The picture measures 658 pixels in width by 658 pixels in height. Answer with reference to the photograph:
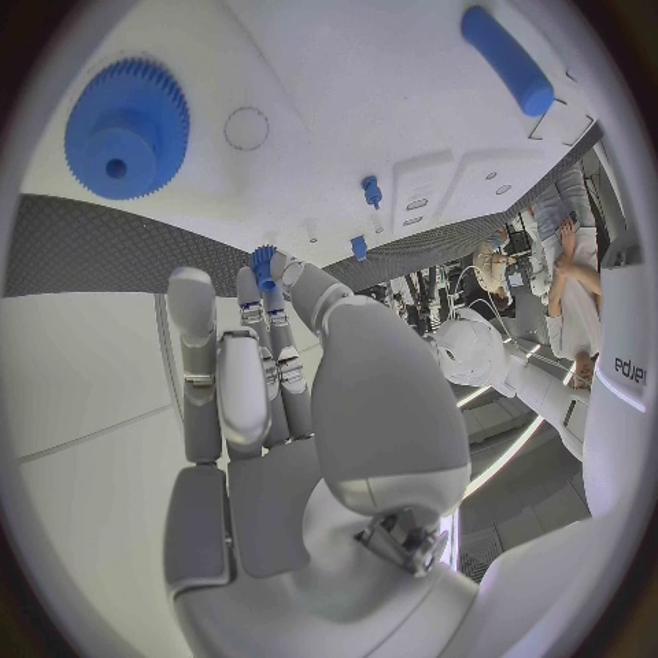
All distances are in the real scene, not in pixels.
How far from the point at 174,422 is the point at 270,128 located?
1235 millimetres

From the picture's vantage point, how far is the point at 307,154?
0.329ft

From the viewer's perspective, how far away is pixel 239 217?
0.464 ft

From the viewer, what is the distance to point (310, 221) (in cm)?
18.1

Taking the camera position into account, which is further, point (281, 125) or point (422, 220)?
point (422, 220)

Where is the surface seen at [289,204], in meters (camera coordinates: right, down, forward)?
(-0.028, -0.087, 0.146)

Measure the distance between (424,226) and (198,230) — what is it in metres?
0.297

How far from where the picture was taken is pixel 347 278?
1.554 ft

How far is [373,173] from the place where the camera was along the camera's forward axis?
13.0 cm

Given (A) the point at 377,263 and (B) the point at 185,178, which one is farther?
(A) the point at 377,263

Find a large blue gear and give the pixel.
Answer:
(125,126)

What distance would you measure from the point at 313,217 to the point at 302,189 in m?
0.043

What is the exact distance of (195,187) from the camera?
9.2 cm

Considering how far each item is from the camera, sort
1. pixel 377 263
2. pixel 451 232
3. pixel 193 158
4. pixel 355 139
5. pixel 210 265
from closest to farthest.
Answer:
pixel 193 158, pixel 355 139, pixel 210 265, pixel 451 232, pixel 377 263

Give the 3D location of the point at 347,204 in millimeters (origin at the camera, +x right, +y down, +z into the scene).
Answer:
(26, -100, 168)

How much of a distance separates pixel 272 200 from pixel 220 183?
0.046 metres

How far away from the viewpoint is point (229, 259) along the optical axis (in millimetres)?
213

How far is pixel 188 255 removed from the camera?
166 millimetres
